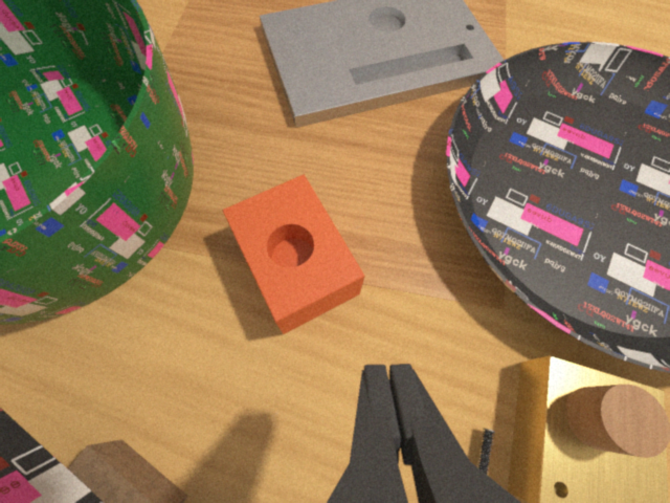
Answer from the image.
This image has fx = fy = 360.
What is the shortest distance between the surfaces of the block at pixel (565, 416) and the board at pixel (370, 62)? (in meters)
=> 0.196
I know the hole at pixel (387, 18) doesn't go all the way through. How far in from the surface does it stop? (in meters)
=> 0.006
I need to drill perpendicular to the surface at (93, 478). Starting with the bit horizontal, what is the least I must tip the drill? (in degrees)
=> 90
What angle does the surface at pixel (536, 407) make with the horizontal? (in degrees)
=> 90
